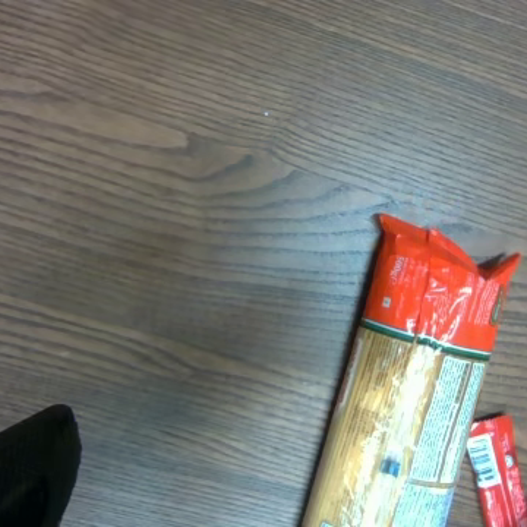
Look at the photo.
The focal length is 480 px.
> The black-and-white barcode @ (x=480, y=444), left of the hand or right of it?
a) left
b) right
b
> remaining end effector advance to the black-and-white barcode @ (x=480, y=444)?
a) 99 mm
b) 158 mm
b
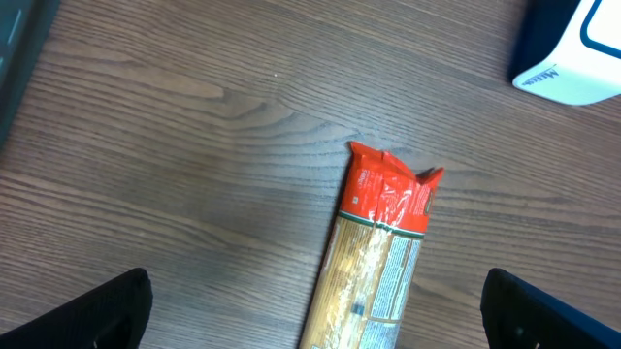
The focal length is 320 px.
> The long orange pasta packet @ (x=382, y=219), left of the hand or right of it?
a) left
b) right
b
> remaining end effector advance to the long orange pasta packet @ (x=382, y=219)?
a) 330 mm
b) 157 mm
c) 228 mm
b
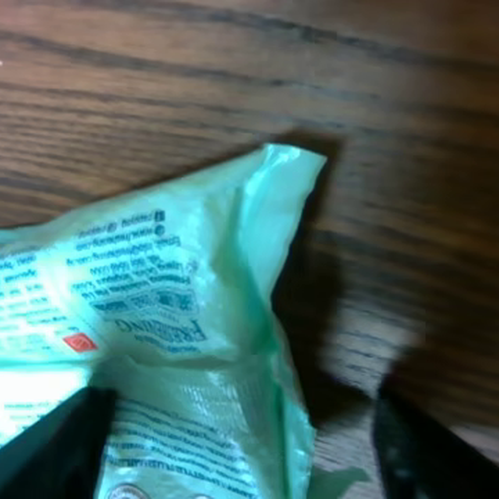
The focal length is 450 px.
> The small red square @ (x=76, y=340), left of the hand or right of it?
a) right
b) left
b
